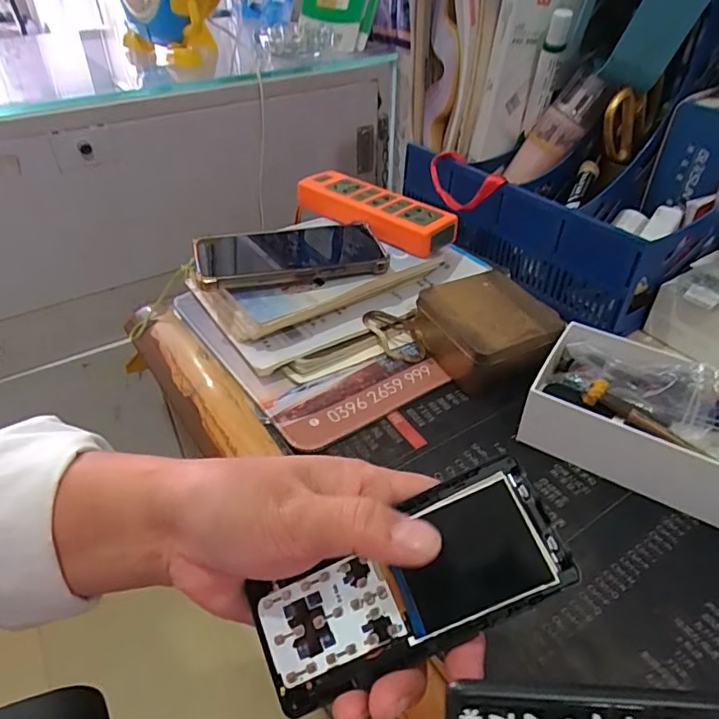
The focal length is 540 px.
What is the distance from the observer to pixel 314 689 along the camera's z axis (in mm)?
210

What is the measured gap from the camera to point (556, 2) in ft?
1.711

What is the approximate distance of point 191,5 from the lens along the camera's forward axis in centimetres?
82.3

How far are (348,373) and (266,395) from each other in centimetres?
7.1

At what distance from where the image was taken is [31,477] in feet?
0.843

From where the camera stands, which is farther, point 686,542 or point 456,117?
point 456,117

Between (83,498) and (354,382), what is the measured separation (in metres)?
0.235

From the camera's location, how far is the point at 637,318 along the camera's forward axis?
0.505 m

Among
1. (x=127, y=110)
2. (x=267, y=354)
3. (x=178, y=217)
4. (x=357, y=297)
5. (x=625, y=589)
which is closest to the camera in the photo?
(x=625, y=589)

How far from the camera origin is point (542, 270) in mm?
528

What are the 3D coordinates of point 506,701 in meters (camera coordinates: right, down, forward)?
(0.043, 0.099, 0.157)

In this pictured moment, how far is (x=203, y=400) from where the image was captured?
445 mm

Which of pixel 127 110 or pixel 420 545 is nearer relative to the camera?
pixel 420 545

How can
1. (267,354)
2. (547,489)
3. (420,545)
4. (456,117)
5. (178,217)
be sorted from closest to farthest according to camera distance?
(420,545) → (547,489) → (267,354) → (456,117) → (178,217)

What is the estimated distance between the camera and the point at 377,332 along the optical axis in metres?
0.475

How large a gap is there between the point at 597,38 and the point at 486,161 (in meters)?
0.148

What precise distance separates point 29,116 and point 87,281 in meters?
0.252

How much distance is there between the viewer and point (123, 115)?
2.466 feet

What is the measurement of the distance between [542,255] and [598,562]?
0.297 m

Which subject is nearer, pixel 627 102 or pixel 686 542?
pixel 686 542

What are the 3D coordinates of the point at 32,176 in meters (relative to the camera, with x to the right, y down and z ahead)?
(-0.445, -0.249, 0.733)

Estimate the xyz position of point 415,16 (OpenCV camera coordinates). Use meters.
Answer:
(0.062, -0.382, 0.598)

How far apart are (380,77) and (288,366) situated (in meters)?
0.732
